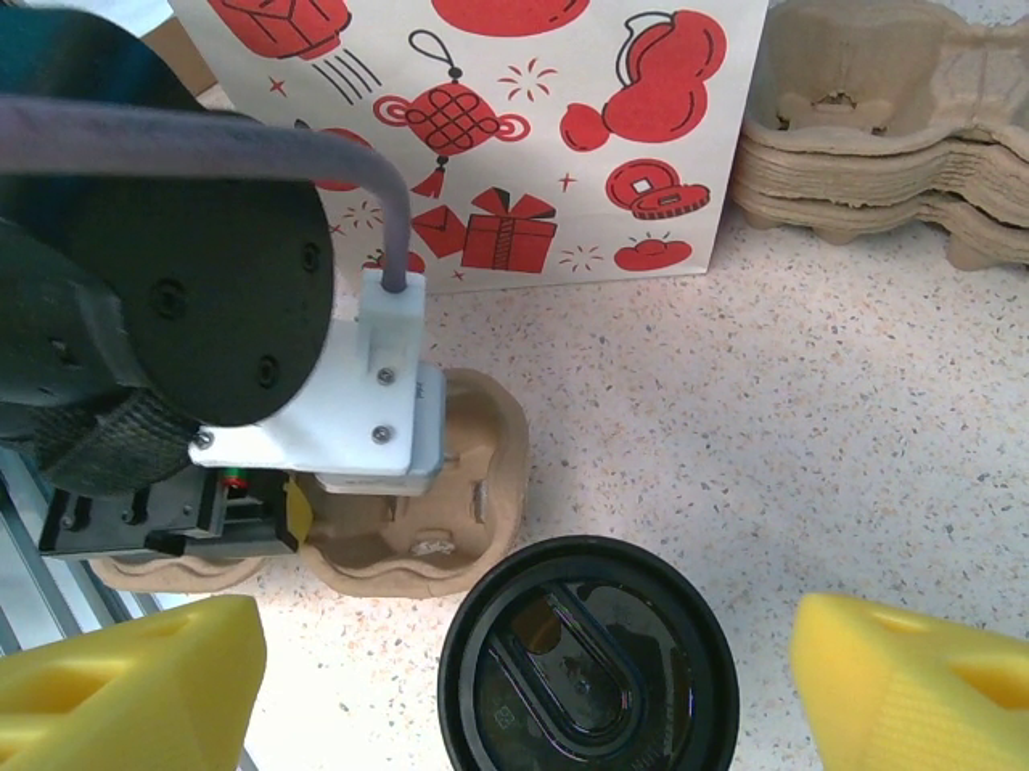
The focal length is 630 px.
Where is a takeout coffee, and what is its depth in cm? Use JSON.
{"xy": [587, 659], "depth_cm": 18.1}
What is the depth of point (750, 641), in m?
0.281
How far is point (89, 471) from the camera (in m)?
0.117
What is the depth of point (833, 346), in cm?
33.2
